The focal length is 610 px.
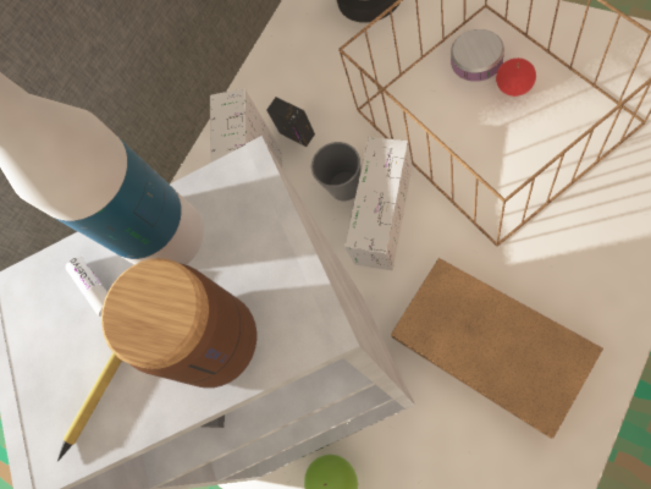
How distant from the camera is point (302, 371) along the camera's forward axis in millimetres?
399

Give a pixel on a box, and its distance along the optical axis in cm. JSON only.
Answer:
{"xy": [497, 346], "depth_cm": 85.7}

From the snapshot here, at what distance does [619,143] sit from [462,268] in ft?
0.99

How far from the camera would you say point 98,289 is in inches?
17.08

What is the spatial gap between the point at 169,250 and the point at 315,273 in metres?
0.10

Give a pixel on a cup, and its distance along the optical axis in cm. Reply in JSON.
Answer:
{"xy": [337, 169], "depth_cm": 100.6}

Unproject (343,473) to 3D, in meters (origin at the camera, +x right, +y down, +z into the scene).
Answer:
(0.023, 0.300, 0.817)

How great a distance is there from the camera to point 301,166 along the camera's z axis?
103.9 cm

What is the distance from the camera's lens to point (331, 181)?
3.327ft

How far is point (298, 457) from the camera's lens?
0.88 meters

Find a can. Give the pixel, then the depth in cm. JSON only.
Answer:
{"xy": [476, 55], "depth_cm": 99.8}

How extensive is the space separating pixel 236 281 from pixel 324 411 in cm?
34.6

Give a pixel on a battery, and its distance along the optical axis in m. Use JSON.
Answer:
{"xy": [88, 283], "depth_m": 0.435}

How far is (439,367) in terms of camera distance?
2.908 ft

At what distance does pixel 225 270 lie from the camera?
432 millimetres

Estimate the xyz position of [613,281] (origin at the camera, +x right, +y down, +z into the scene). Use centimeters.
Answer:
(40.2, 5.1, 88.2)

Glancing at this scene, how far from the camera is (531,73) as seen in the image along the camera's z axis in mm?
955

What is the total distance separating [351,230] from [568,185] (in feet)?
1.10
